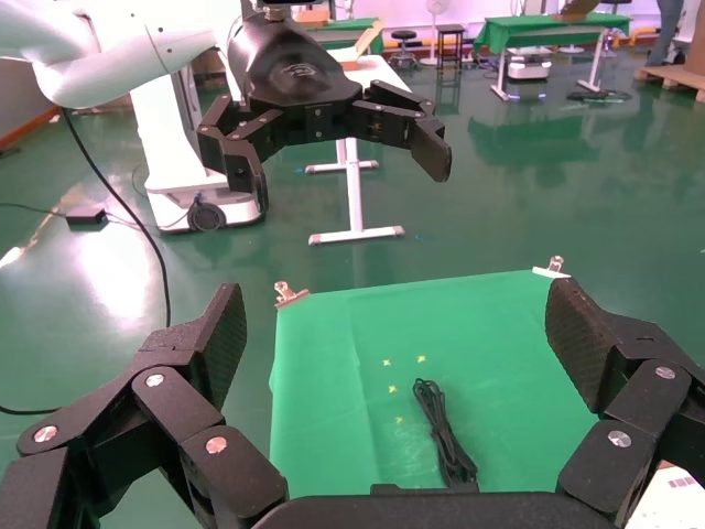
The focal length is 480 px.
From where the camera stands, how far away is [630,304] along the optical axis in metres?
1.046

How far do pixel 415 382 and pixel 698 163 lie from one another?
1670 millimetres

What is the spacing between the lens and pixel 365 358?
807mm

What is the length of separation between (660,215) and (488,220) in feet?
1.663

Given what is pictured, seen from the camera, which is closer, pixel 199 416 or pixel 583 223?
pixel 199 416

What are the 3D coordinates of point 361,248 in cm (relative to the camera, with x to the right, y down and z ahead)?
(2.8, -4.6, 141.1)

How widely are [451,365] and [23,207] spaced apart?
1746mm

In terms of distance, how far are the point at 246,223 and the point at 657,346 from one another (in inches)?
60.57

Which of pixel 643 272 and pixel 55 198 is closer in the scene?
pixel 643 272

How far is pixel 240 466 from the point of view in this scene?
0.078 metres

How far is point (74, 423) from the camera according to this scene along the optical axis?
9.1 centimetres

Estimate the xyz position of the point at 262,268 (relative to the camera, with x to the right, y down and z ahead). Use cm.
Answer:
(-24.8, 1.1, 133.9)

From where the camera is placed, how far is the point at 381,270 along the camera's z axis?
1303mm

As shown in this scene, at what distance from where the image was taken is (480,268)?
1.271m

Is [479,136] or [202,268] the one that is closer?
[202,268]

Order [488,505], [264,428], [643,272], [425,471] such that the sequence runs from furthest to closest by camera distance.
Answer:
[643,272] → [264,428] → [425,471] → [488,505]

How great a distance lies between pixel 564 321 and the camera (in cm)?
13.6

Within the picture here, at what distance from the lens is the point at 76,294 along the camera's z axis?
126.6 centimetres

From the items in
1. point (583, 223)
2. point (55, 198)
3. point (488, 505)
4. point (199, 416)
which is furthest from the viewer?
point (55, 198)

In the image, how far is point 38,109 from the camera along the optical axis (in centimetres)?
318.4

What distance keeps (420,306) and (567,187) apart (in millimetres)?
1027

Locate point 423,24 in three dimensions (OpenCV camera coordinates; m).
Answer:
(0.545, -1.835, 3.673)

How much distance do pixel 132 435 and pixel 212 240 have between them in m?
1.447
